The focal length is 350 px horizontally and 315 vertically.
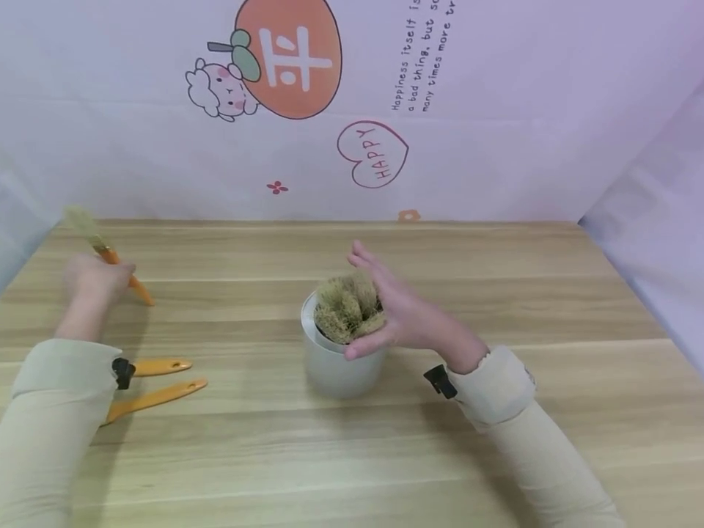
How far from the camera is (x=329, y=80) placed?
1.441 feet

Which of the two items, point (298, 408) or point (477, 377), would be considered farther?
point (298, 408)

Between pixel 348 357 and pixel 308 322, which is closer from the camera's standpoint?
pixel 348 357

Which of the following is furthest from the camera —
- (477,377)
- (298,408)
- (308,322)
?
(298,408)

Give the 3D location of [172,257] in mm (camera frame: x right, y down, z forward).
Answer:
(-297, -12, 582)

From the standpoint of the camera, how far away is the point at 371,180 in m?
0.590

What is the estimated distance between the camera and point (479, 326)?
533 mm

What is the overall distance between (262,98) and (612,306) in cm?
62.8

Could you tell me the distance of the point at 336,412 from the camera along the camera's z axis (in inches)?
16.62

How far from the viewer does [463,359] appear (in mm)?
314

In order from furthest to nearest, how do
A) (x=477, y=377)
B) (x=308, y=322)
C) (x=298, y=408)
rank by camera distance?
(x=298, y=408)
(x=308, y=322)
(x=477, y=377)

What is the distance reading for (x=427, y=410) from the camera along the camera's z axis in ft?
1.403

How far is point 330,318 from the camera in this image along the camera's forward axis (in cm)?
31.7

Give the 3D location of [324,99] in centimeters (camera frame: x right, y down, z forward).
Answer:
(-3.6, -24.2, 46.1)

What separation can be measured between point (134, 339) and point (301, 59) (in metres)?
0.454

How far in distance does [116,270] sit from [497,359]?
1.401ft

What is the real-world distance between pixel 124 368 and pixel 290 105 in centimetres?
40.3

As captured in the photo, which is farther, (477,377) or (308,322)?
(308,322)

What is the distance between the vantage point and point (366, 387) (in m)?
0.441

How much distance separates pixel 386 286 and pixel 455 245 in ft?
1.094

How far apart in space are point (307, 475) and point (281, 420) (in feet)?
0.236

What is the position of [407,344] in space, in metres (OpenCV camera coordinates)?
(0.052, 0.084, 0.326)

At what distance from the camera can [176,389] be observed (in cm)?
43.0
